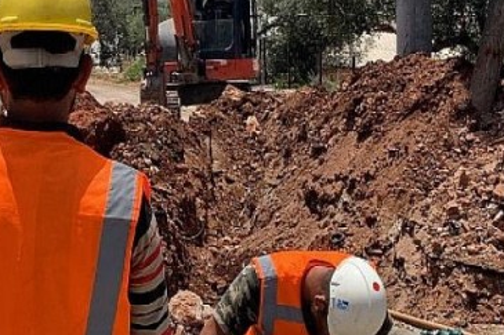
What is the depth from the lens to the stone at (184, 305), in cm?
589.8
